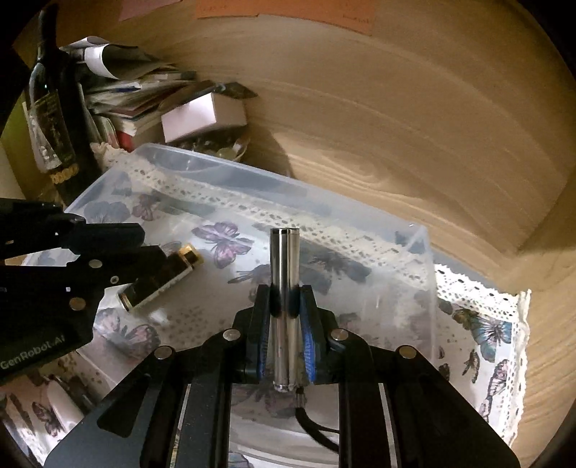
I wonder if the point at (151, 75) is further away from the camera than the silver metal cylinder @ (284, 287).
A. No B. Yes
B
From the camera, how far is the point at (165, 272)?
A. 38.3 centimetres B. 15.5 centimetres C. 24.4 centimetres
B
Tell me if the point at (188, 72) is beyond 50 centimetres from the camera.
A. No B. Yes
A
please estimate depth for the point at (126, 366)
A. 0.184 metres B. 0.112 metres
B
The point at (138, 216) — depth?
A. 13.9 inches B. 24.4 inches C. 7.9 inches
C
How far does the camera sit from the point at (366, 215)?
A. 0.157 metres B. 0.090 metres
A
